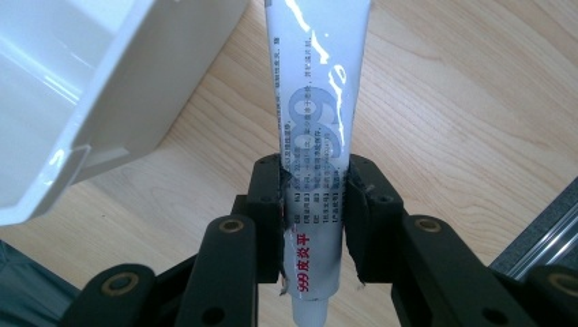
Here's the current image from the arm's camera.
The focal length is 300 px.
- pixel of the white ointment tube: (314,123)
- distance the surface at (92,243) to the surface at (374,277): 27.8 cm
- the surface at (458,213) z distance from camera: 24.7 cm
